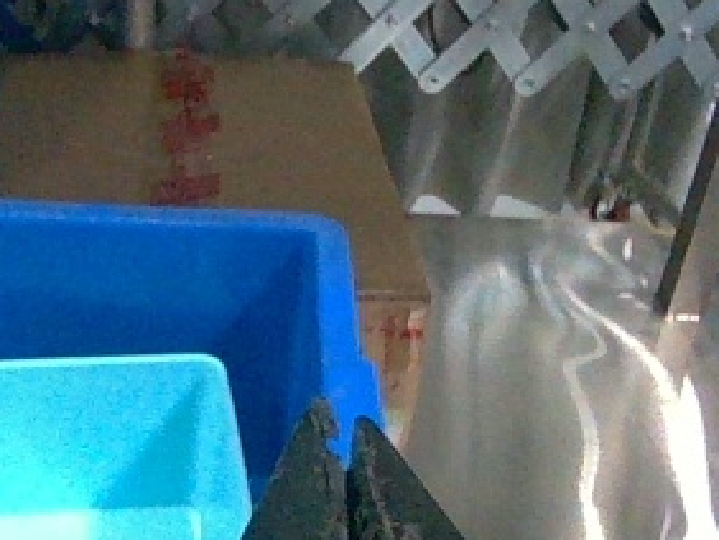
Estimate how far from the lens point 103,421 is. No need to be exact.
51 cm.
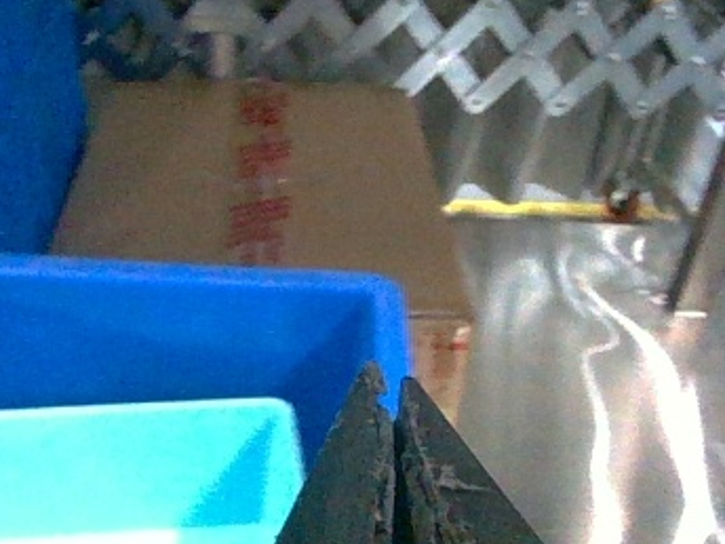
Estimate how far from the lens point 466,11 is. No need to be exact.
107 cm.
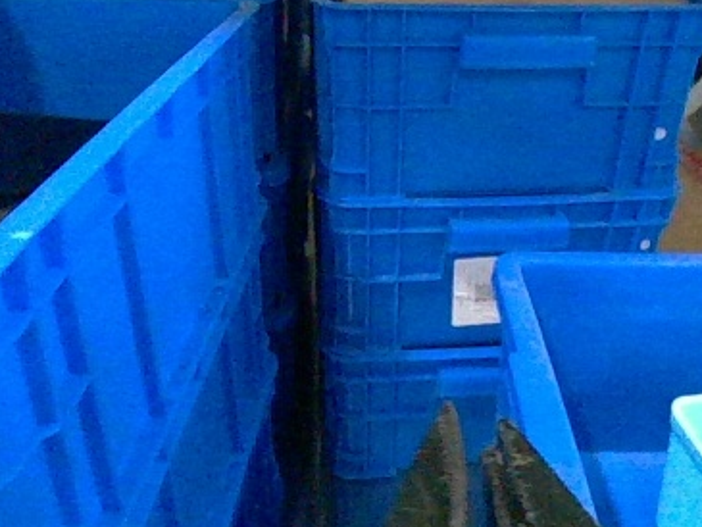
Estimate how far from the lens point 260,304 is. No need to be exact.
68 cm.
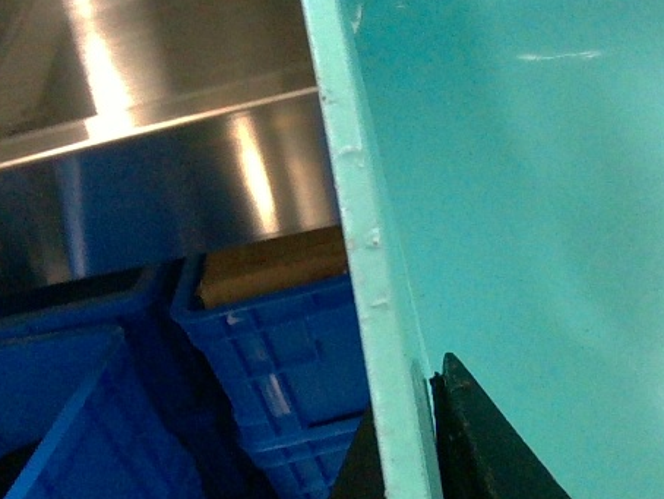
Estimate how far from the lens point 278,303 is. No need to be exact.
49 cm.
